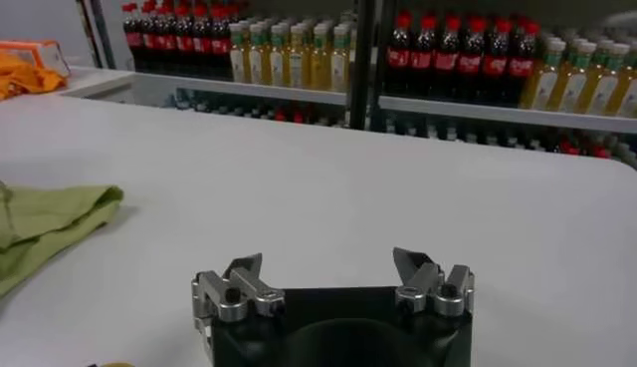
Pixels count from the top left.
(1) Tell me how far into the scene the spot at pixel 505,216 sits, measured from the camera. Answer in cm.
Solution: 40 centimetres
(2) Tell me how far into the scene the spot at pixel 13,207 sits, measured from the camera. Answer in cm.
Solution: 39 centimetres
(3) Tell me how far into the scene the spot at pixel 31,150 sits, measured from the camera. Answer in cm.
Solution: 52 centimetres
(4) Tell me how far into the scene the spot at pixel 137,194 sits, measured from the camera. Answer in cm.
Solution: 42 centimetres
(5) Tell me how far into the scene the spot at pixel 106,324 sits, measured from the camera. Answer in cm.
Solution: 27 centimetres
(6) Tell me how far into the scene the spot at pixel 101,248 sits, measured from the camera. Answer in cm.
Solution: 34 centimetres
